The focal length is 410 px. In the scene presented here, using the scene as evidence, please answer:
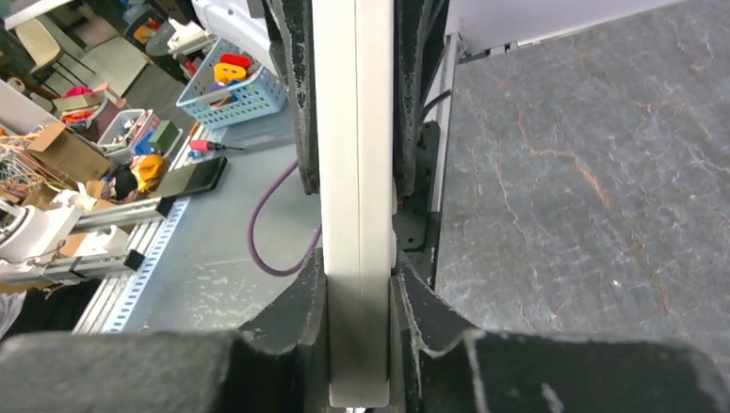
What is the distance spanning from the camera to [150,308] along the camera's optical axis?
59.8 cm

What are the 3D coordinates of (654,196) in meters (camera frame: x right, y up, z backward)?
(0.265, 0.009, -0.370)

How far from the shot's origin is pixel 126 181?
233.9cm

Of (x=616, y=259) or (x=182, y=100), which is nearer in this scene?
(x=616, y=259)

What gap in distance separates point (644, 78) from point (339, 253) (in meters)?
0.494

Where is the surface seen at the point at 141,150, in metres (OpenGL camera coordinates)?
(-1.388, 0.351, -2.526)

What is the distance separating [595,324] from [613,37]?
14.96 inches

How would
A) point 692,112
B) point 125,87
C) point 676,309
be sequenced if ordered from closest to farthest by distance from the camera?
point 676,309, point 692,112, point 125,87

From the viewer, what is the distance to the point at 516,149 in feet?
1.551

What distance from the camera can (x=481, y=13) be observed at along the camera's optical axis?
636 millimetres

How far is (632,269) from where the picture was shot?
0.341 meters

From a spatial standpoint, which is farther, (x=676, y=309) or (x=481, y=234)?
(x=481, y=234)

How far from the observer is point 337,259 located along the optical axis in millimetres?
111

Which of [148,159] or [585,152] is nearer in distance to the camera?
[585,152]

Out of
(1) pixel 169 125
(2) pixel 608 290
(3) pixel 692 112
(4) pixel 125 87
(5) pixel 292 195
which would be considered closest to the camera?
(2) pixel 608 290

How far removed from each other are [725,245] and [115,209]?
902 mm

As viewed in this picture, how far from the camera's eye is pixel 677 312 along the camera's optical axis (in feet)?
1.014

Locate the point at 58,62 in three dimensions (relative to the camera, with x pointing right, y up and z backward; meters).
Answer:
(-3.141, 1.479, -4.163)

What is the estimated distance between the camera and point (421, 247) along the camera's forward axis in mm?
444

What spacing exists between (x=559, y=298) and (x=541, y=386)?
1.196 ft

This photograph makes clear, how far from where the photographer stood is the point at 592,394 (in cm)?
3.1

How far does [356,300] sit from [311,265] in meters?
0.019

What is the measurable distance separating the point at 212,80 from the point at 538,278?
748 mm
